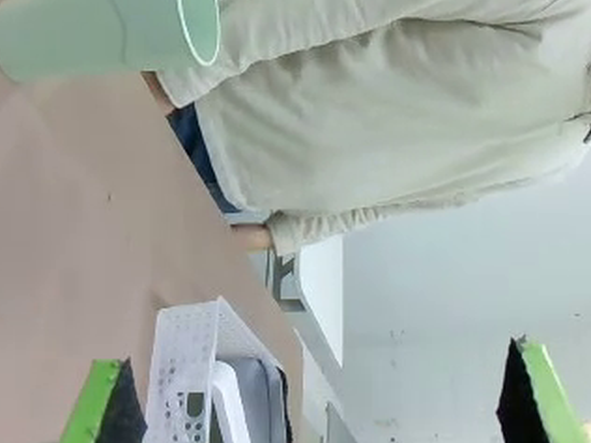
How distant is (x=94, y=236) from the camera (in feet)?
1.985

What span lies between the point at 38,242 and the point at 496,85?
61.3cm

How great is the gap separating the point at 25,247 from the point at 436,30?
23.75 inches

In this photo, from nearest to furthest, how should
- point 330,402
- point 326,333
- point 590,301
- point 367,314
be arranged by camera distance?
point 326,333 → point 330,402 → point 590,301 → point 367,314

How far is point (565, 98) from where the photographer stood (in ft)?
2.885

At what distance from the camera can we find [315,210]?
3.442 feet

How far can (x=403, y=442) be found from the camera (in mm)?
3674

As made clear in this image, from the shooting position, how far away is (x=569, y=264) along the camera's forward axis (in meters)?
3.307

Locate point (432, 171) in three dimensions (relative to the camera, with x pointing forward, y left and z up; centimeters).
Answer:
(96.7, -19.9, 7.1)

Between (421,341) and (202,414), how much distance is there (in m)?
3.390

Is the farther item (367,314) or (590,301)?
(367,314)

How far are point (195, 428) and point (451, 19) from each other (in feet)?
1.932

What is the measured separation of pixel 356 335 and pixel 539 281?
115.3cm

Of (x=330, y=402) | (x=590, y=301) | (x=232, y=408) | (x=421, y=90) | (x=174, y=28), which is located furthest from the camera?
(x=590, y=301)

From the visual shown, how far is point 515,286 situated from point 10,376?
3360 mm

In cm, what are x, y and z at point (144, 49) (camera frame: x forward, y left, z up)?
(43.7, 10.1, 11.5)

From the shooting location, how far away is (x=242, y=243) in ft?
3.658

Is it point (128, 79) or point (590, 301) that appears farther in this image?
point (590, 301)

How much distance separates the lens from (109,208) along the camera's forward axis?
2.096ft

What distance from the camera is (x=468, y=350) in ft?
12.533

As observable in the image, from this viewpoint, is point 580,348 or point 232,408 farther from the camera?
point 580,348

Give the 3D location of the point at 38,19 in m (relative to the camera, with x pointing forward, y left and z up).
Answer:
(0.447, 0.184, 0.143)

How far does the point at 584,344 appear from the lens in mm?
3632
